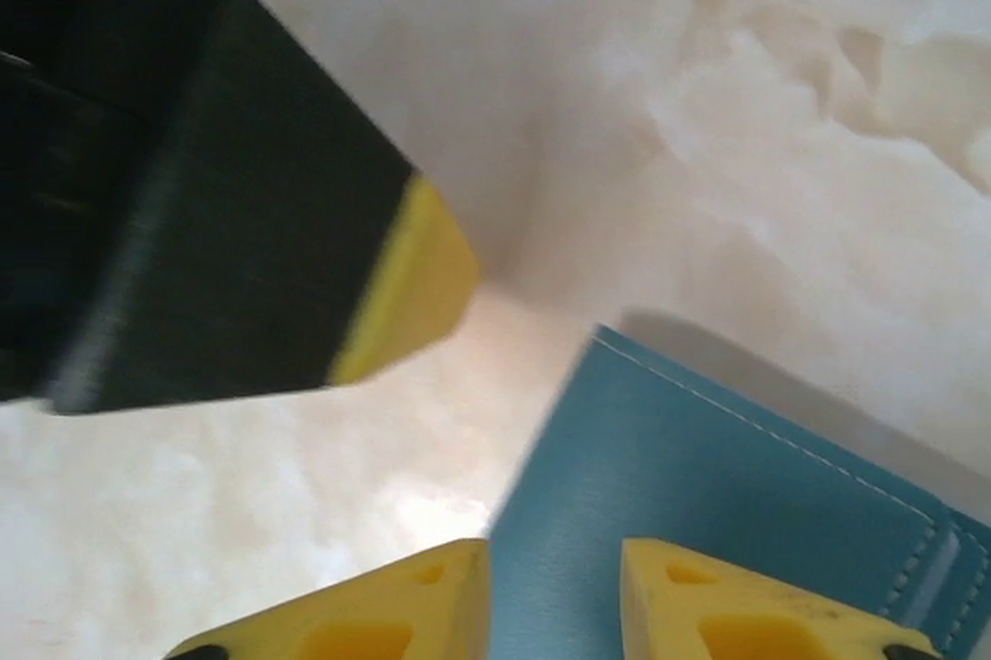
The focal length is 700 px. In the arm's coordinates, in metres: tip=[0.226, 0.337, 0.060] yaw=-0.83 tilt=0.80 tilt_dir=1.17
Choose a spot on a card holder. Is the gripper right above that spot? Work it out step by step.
Card holder: pixel (652, 452)
Spot straight below the gripper: (654, 547)
Gap right in the picture ≈ 0.004 m
Gap up in the picture ≈ 0.018 m
Picture right, in the arm's axes = (cos(yaw), sin(yaw)) = (cos(-0.83), sin(-0.83)) = (0.675, -0.738)
Picture up, in the arm's axes = (-sin(yaw), cos(yaw)) = (0.738, 0.675)
Move = gap right × picture right + gap up × picture up = 0.004 × (0.675, -0.738) + 0.018 × (0.738, 0.675) = (0.016, 0.009) m
New position = tip + move = (0.226, 0.337) + (0.016, 0.009) = (0.242, 0.346) m
Distance to move = √(0.016² + 0.009²) = 0.018 m
Lined up (within 0.02 m)? 0.018 < 0.02, so yes
